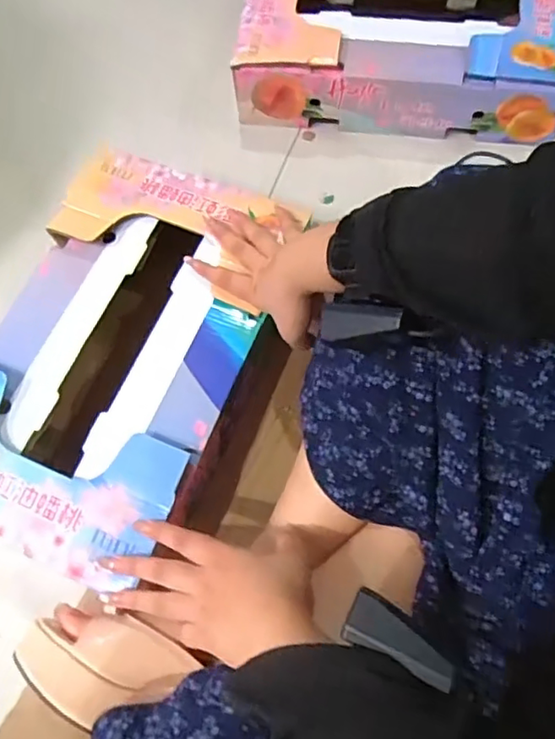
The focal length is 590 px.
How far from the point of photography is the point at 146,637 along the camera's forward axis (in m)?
0.479

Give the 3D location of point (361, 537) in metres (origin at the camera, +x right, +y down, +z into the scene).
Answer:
(0.070, 0.139, 0.498)

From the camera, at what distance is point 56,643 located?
1.542 feet

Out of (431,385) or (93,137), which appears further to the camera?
(93,137)

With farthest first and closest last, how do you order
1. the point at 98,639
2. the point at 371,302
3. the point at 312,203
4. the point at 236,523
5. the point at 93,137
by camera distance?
the point at 93,137 > the point at 312,203 > the point at 236,523 > the point at 98,639 > the point at 371,302

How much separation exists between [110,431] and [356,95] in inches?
19.42

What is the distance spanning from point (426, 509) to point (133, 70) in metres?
0.928

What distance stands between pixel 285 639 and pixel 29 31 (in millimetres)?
1098

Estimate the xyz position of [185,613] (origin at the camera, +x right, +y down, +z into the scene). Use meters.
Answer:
(-0.068, 0.179, 0.440)

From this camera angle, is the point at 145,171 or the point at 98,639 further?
the point at 145,171

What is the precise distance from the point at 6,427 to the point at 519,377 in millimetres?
432

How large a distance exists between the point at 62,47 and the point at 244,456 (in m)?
0.866

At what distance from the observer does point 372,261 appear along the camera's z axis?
40.8 cm

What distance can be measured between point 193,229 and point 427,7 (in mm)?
454

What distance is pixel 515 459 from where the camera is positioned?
0.447 meters

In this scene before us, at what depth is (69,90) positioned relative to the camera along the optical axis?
1.082 meters

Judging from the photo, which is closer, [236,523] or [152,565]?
[152,565]

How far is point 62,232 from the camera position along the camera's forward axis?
0.579 metres

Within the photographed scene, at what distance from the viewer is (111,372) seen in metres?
0.646

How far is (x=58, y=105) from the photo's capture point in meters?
1.104

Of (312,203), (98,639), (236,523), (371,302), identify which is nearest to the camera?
(371,302)

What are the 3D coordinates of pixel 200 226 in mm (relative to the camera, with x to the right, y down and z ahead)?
(-79, -147, 590)

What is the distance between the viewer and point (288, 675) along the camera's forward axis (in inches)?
13.53
